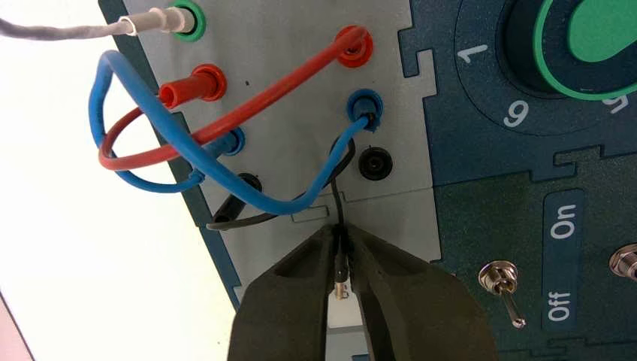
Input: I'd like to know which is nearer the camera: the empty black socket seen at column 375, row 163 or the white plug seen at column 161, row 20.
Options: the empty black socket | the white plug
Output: the white plug
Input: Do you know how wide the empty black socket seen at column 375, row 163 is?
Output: 1.3 centimetres
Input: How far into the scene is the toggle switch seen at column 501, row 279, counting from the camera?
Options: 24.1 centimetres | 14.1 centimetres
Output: 14.1 centimetres
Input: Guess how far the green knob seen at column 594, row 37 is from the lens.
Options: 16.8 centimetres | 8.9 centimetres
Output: 8.9 centimetres
